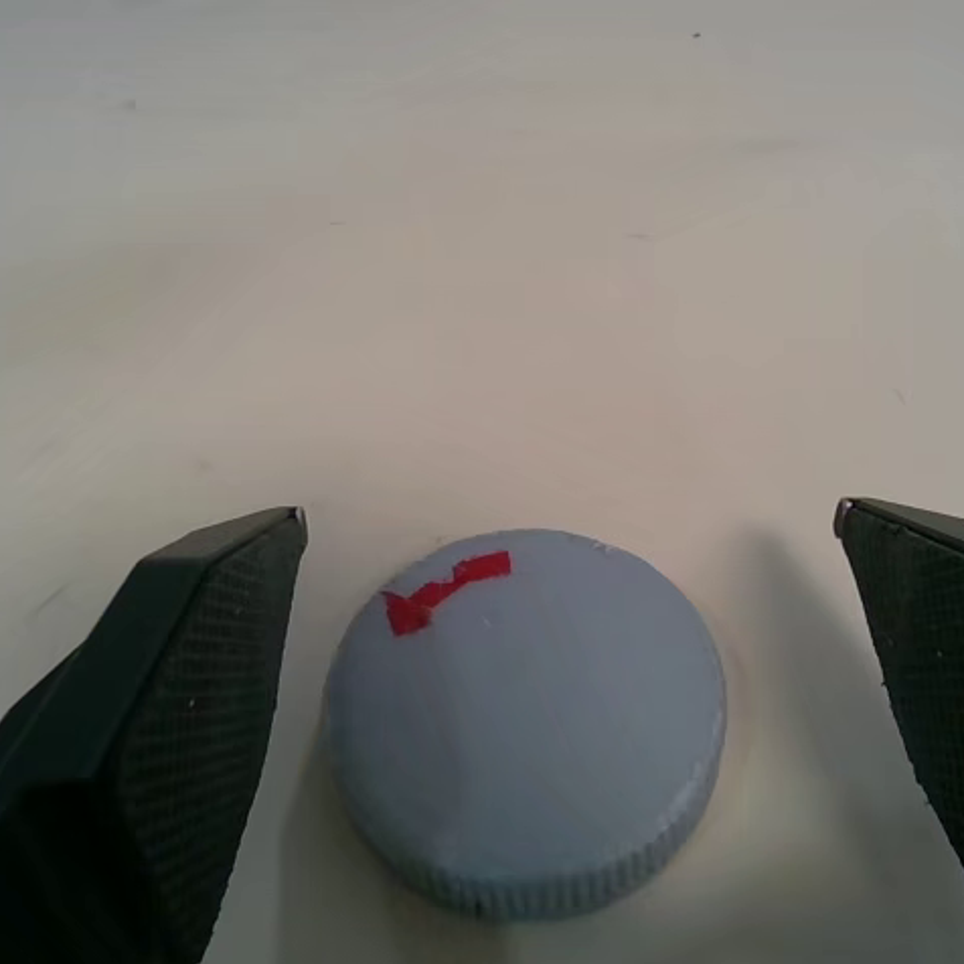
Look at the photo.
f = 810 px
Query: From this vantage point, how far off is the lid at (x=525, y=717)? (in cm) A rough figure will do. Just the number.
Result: 8
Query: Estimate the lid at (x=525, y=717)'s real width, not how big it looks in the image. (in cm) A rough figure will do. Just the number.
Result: 4
